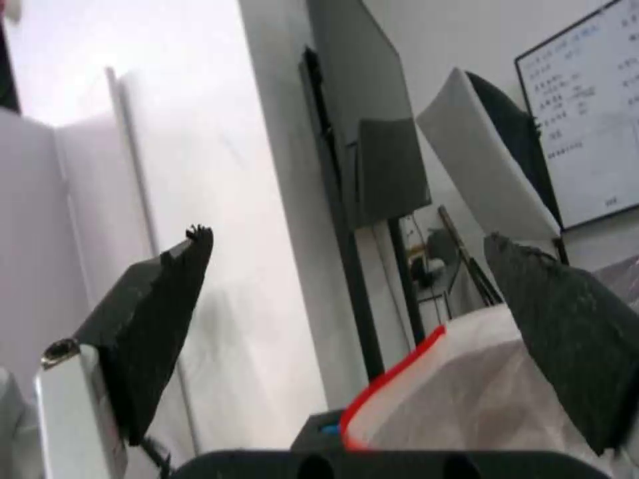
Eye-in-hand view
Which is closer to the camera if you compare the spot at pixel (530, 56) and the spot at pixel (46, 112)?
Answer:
I'd say the spot at pixel (46, 112).
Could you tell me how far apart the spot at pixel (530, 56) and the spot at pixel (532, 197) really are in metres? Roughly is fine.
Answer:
Around 1.3 metres.
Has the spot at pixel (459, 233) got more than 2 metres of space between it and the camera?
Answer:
Yes.
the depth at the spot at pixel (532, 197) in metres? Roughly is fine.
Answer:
It's roughly 1.4 metres from the lens.
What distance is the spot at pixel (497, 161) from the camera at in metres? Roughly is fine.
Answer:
Close to 1.4 metres.
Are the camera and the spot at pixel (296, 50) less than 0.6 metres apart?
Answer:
No.
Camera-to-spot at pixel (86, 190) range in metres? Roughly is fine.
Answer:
About 1.2 metres.
